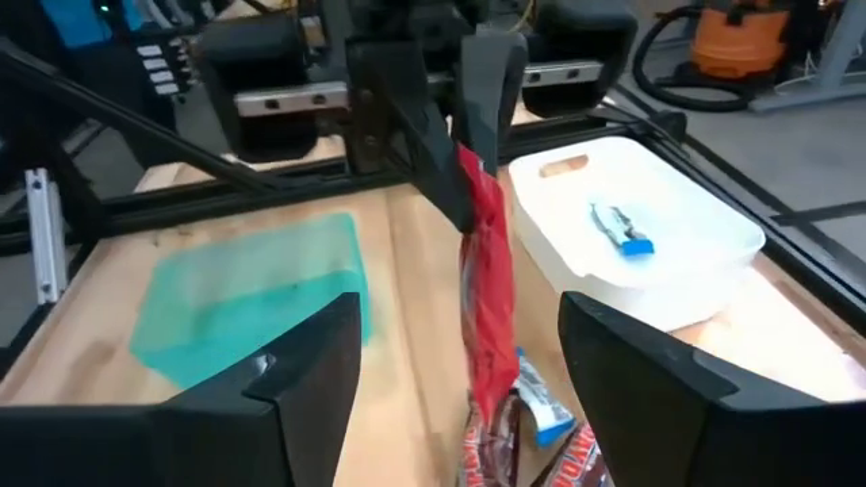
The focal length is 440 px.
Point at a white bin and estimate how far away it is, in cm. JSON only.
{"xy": [671, 288], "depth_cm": 31.7}
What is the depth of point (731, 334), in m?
0.354
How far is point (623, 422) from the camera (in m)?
0.080
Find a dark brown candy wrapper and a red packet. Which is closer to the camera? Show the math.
Dark brown candy wrapper: at (489, 464), depth ≈ 27.7 cm
Red packet: at (485, 252), depth ≈ 15.1 cm
Compare the depths: 15.1 < 27.7
Closer: red packet
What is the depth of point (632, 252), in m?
0.421
